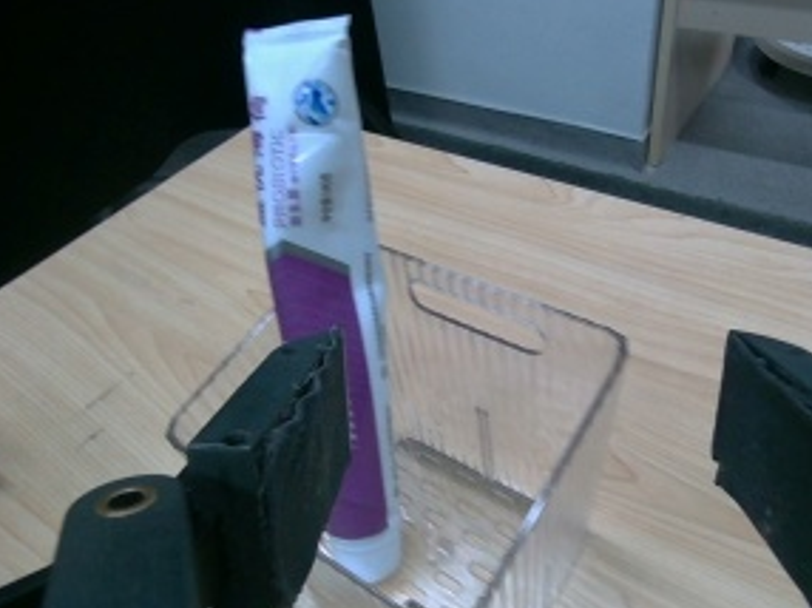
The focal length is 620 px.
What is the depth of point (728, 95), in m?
1.641
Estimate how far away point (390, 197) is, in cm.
43.8
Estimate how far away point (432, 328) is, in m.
0.224
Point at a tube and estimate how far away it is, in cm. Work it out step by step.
Location: (319, 291)
Edges: (274, 310), (384, 296)
Size in the image = sqrt((384 - 274)**2 + (310 - 296)**2) = 111 px
Real size ~ 3.6 cm
Depth = focal length * real size / size in the image = 620 * 3.6 / 111 = 20.1 cm
